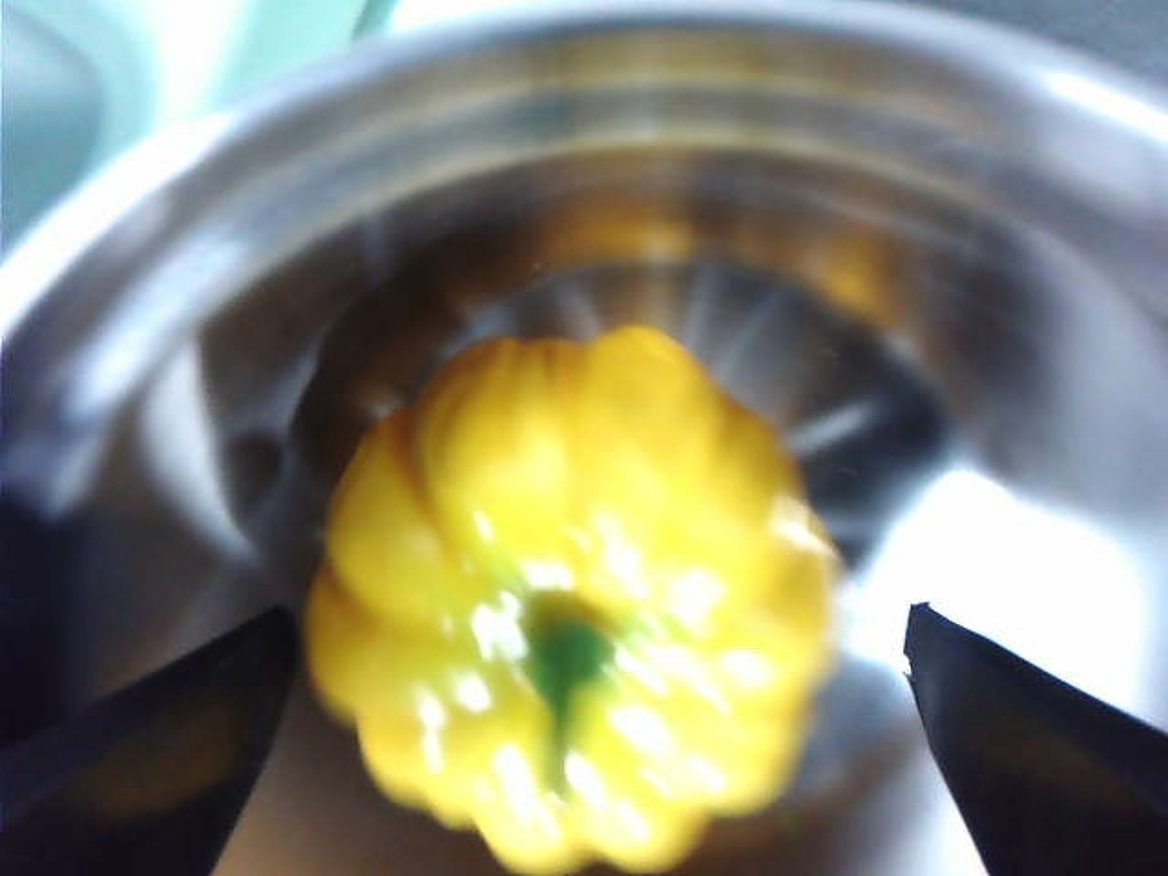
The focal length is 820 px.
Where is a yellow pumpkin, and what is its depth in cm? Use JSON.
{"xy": [575, 584], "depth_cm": 11.6}
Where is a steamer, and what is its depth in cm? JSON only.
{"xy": [550, 75], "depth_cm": 14.7}
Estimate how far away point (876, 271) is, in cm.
19.1
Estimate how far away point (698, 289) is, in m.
0.187
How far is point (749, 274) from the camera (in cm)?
18.8
